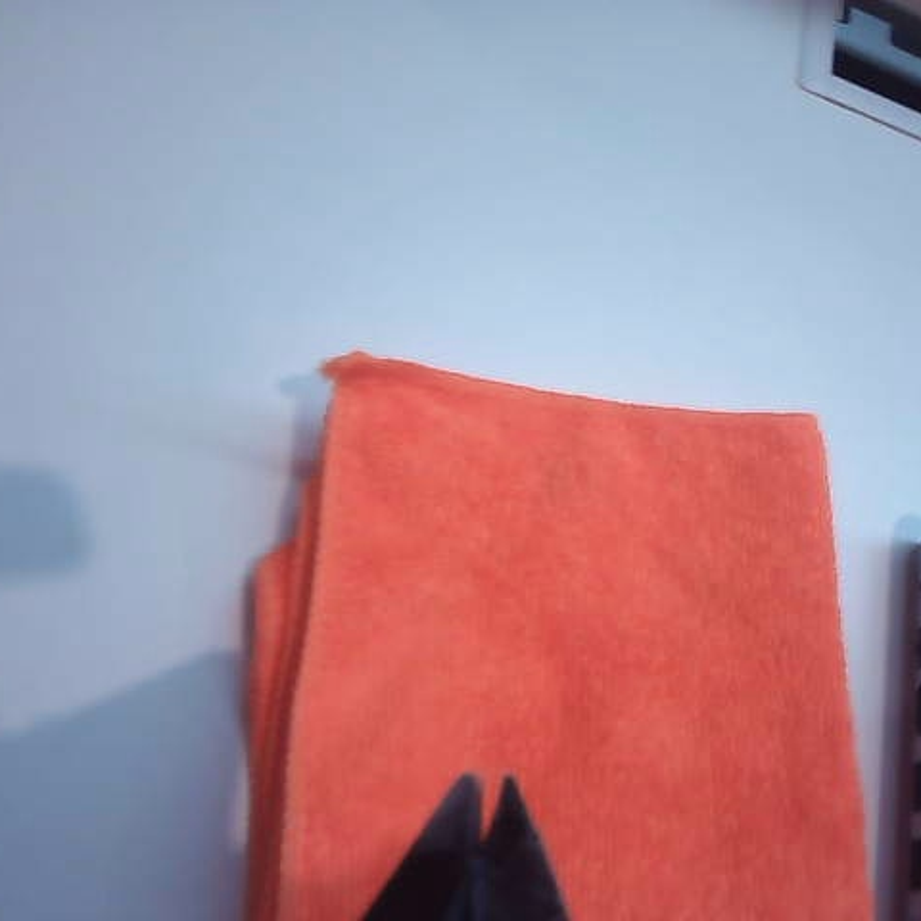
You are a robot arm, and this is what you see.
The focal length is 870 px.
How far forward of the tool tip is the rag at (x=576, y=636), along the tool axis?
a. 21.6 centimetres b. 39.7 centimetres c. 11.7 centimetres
c
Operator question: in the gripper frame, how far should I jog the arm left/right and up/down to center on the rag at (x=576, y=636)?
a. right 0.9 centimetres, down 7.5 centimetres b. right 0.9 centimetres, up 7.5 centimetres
a
